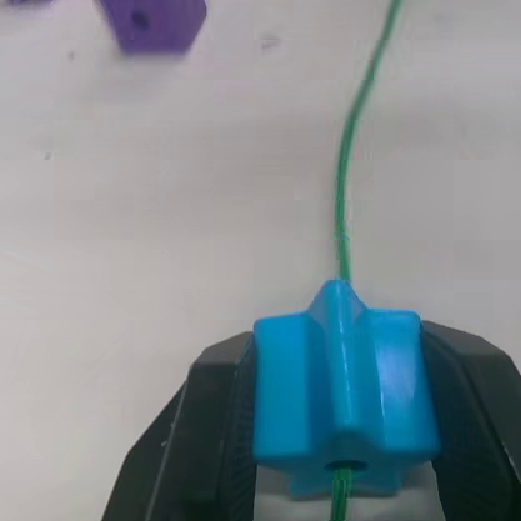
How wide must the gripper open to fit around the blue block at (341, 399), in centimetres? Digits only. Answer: 2.9
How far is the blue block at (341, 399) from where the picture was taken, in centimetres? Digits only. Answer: 7.6
